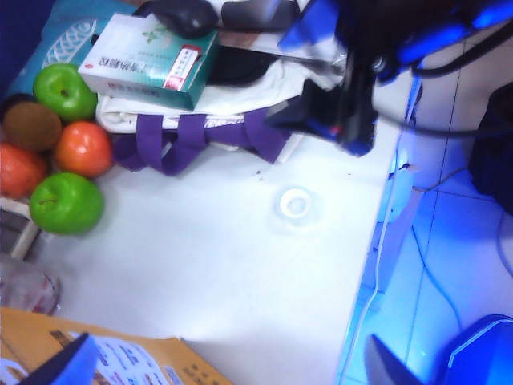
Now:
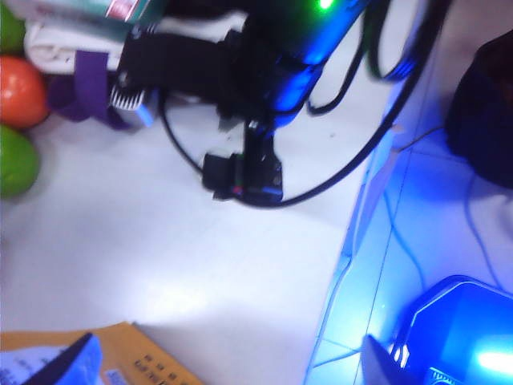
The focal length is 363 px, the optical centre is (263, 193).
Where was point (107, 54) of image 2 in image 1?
[162, 116]
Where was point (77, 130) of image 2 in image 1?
[135, 177]
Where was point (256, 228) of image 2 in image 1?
[286, 254]
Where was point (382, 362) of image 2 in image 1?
on the gripper
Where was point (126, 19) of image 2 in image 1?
[179, 89]
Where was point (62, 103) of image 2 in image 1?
[125, 156]
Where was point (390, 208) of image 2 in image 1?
[421, 247]
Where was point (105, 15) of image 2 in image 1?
[162, 87]
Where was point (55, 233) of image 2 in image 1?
[116, 264]
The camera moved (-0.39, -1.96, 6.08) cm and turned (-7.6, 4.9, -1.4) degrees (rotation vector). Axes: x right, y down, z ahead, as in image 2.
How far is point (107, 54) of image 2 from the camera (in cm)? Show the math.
Same point in image 1: (162, 116)
Lens distortion: small
Without the rotation = (162, 116) rotated by (7.6, -4.9, 1.4) degrees = (126, 58)
Parallax in x = 126 − 107 = 19 px
Pixels from centre = 126 − 263 = -137 px
Depth = (focal length × move right − pixels from centre × move ahead) ÷ parallax = (363 × (-0.39) − (-137) × 6.08) ÷ 19 = (-141.57 − (-832.96)) ÷ 19 = 691.39 ÷ 19 = 36.4 cm
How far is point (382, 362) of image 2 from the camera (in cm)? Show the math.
Same point in image 1: it moves with the camera, so can't triangulate
Depth ≈ 8.1 cm
